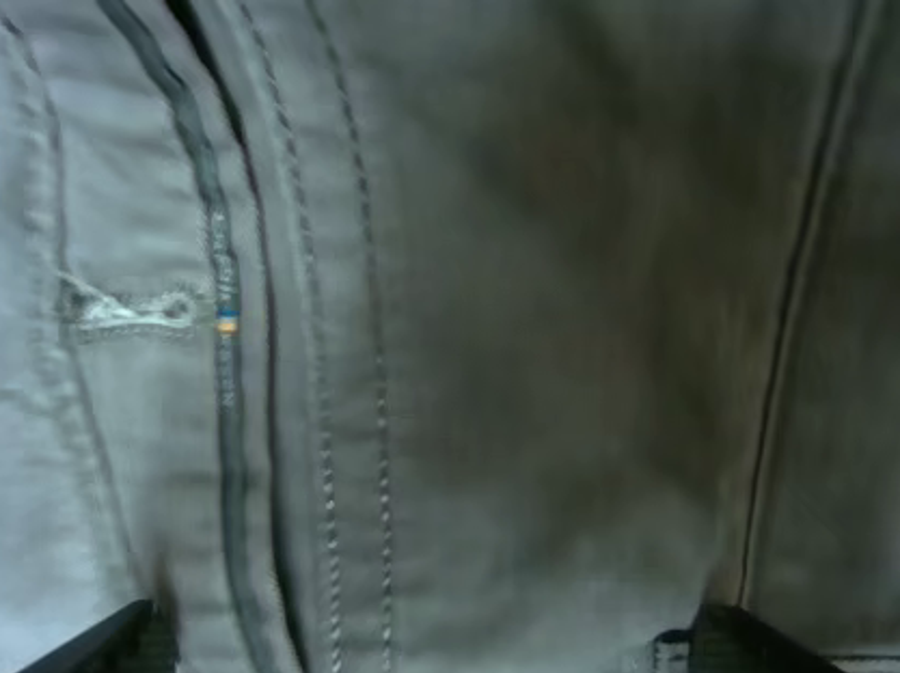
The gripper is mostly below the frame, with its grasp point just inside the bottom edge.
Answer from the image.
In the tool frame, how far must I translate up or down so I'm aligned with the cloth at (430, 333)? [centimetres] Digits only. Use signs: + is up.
4.0
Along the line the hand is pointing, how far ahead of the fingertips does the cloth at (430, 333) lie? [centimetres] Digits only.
1.1
